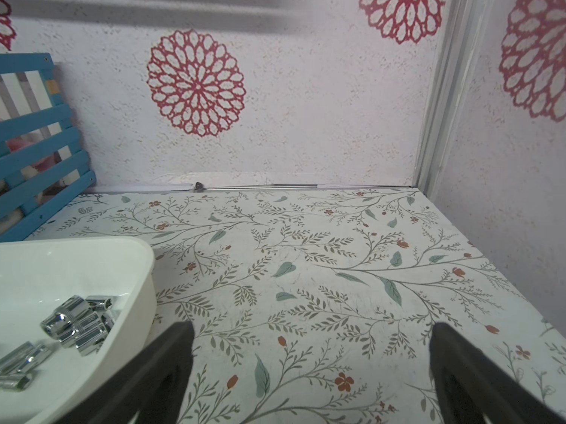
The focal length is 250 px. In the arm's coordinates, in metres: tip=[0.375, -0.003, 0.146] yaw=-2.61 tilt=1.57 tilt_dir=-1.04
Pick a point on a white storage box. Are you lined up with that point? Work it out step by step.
White storage box: at (69, 243)
Going straight down, the gripper lands: below the image
Error right in the image: about -0.239 m
Error up in the image: about 0.140 m
Image right, in the arm's axes = (cos(yaw), sin(yaw)) = (cos(-2.61), sin(-2.61)) = (-0.862, -0.507)
Image up, in the arm's axes = (-sin(yaw), cos(yaw)) = (0.507, -0.862)
Move = error right * image right + error up * image up = -0.239 * (-0.862, -0.507) + 0.140 * (0.507, -0.862) = (0.277, 0.000) m
New position = tip + move = (0.375, -0.003) + (0.277, 0.000) = (0.652, -0.003) m
Distance to move = sqrt(0.277^2 + 0.000^2) = 0.277 m
Lined up (within 0.02 m)? 0.277 >= 0.02, so no
